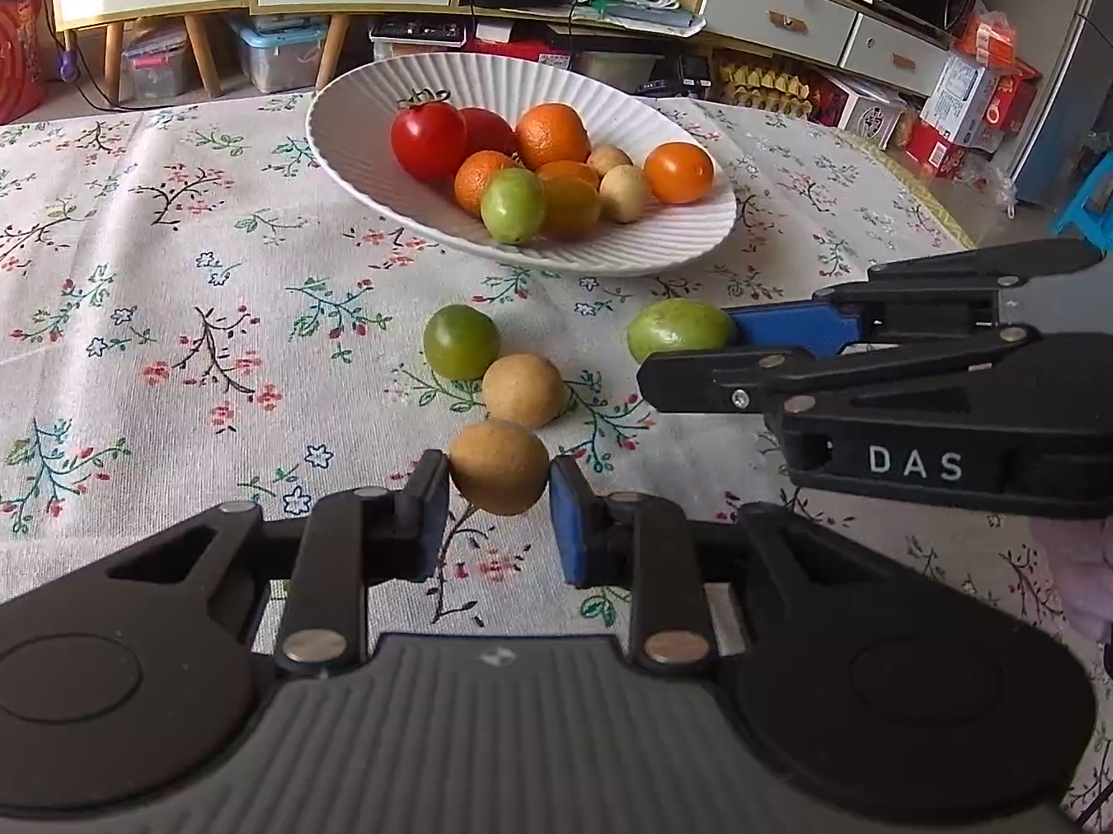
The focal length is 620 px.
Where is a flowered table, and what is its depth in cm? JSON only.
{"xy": [63, 274], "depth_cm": 22.3}
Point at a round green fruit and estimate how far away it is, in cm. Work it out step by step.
Pixel: (461, 342)
Endpoints: (423, 343), (500, 343)
Size in pixels = 500 - 423 = 77 px
Physical size ≈ 2.7 cm
Depth = focal length * physical size / size in pixels = 620 * 2.7 / 77 = 21.7 cm
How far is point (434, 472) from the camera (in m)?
0.133
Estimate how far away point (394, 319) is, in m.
0.237
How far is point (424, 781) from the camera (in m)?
0.040
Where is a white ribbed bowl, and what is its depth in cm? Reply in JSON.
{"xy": [368, 110], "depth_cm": 29.6}
